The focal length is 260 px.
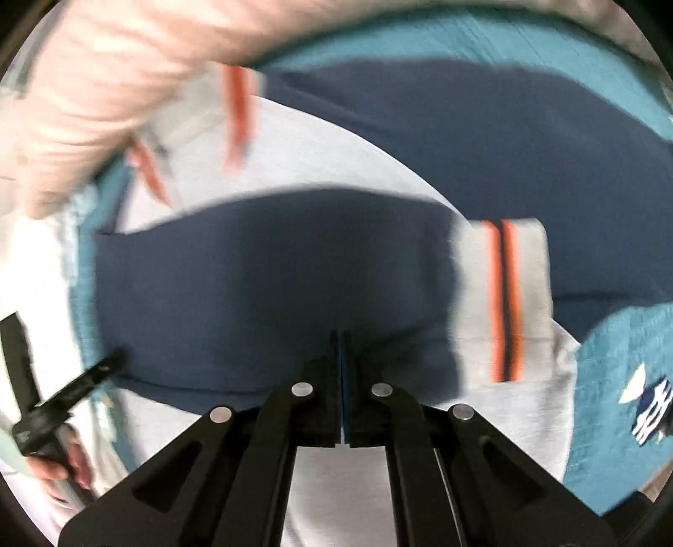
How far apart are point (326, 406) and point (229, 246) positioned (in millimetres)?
122

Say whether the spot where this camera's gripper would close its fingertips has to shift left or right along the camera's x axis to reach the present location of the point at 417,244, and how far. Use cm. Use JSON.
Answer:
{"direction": "right", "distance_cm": 4.4}

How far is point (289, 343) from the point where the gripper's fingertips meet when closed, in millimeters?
32

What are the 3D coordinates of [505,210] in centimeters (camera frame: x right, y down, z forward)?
(10.1, -3.9, 12.9)

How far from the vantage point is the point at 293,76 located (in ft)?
0.56

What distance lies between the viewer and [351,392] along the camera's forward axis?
8.0cm

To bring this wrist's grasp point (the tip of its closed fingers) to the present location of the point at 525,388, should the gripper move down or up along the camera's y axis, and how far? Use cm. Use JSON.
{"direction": "down", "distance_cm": 3.4}

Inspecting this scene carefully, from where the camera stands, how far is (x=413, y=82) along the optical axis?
0.14 meters

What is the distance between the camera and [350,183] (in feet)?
0.49

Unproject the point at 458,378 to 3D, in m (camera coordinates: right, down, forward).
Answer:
(0.071, 0.061, 0.132)

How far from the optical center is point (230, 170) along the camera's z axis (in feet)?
0.57

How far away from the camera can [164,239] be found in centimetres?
17.9

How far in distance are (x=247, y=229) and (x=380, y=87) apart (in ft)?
0.45

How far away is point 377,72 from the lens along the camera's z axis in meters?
0.15

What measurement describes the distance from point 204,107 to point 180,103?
0.03m

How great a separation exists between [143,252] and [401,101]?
0.806 feet

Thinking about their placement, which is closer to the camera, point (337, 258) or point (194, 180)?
point (337, 258)

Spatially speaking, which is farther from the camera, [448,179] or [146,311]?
[146,311]

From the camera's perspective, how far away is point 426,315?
140 millimetres

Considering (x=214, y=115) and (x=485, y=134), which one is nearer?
(x=485, y=134)

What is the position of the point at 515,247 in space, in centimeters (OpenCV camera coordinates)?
(10.6, -1.6, 12.8)

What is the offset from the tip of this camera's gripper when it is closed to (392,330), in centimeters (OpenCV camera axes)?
(3.0, -0.5, 1.3)

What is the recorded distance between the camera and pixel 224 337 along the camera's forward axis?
0.15 meters

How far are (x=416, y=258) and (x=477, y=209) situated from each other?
0.159ft

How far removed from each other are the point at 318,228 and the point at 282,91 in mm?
131
